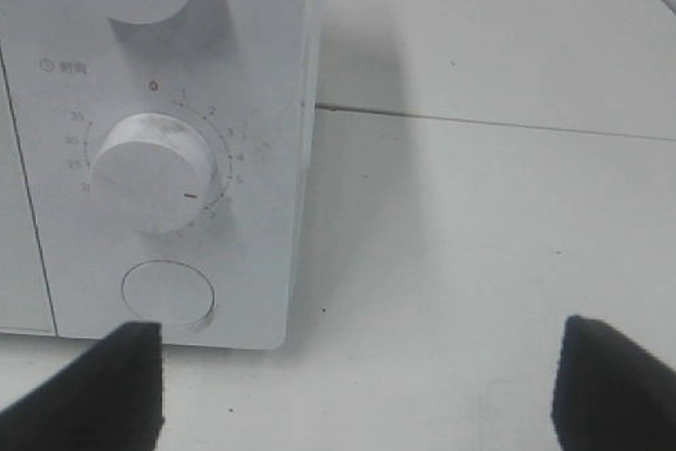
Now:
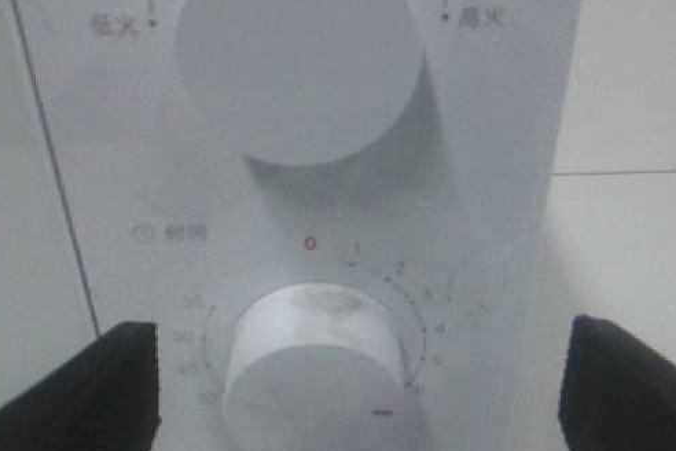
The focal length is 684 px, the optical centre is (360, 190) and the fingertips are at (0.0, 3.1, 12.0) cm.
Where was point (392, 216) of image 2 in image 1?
[205, 74]
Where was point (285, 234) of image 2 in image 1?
[136, 77]
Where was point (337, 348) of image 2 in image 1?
[160, 147]
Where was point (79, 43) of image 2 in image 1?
out of view
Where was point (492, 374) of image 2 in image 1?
[277, 196]
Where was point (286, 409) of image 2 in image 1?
[129, 184]
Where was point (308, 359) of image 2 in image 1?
[141, 151]
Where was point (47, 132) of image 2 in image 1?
out of view
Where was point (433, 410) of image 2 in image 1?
[239, 218]
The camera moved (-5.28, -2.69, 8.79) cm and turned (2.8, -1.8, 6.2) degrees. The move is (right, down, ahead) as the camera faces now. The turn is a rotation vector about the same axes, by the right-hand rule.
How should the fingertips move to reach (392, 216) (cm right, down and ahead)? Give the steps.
In image 1: (205, 74)
Lens distortion: small
Corrected for the turn = (205, 74) rotated by (-2.8, 1.8, -6.2) degrees = (219, 125)
Parallax in x = 219 - 392 = -173 px
Pixels from centre = 219 - 360 = -141 px
Depth = (focal length · move right - pixels from centre · move ahead) / parallax = (684 · (-5.28) - (-141) · 8.79) / (-173) = (-3611.52 - (-1239.39)) / (-173) = -2372.13 / (-173) = 13.7 cm
Right of the camera = (x - centre x) · depth / focal length = (392 - 360) · 13.7 / 684 = 0.6 cm
Down from the camera = (y - centre y) · depth / focal length = (216 - 190) · 13.7 / 684 = 0.5 cm
From the fingertips = (right, down, depth) - fingertips = (0.6, 0.5, 13.7) - (0.0, 3.1, 12.0) = (0.6, -2.6, 1.7) cm
Would closing now pinch that exact spot? no
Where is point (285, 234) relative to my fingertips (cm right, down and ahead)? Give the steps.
In image 1: (136, 77)
Lens distortion: small
Corrected for the turn = (136, 77) rotated by (-2.8, 1.8, -6.2) degrees = (152, 135)
Parallax in x = 152 - 285 = -133 px
Pixels from centre = 152 - 360 = -208 px
Depth = (focal length · move right - pixels from centre · move ahead) / parallax = (684 · (-5.28) - (-208) · 8.79) / (-133) = (-3611.52 - (-1828.32)) / (-133) = -1783.2 / (-133) = 13.4 cm
Right of the camera = (x - centre x) · depth / focal length = (285 - 360) · 13.4 / 684 = -1.5 cm
Down from the camera = (y - centre y) · depth / focal length = (234 - 190) · 13.4 / 684 = 0.9 cm
From the fingertips = (right, down, depth) - fingertips = (-1.5, 0.9, 13.4) - (0.0, 3.1, 12.0) = (-1.5, -2.2, 1.4) cm
Would closing now pinch that exact spot? no
